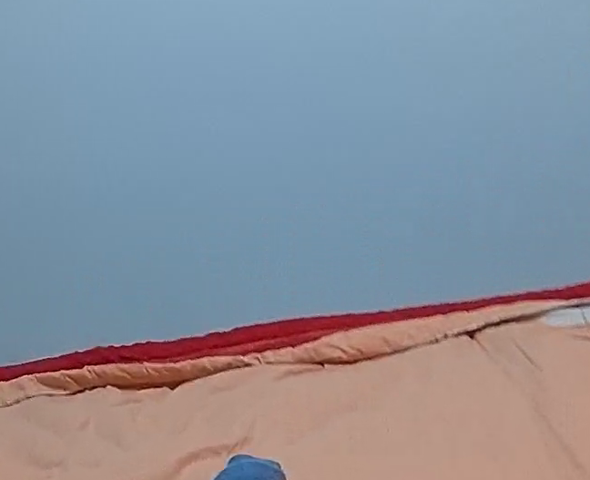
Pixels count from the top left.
Input: Straight-line distance, the surface at <339, 442> to the surface at <547, 261>?
[A] 125.8 centimetres
[B] 86.2 centimetres
[C] 183.5 centimetres
Output: [A]
Input: Straight-line distance, the surface at <575, 338> to the surface at <258, 93>?
[A] 113.1 centimetres
[B] 71.8 centimetres
Output: [A]
Input: Straight-line distance, the surface at <443, 393> to the surface at <296, 356>?
[A] 17.4 centimetres
[B] 42.9 centimetres
[C] 27.3 centimetres
Output: [A]
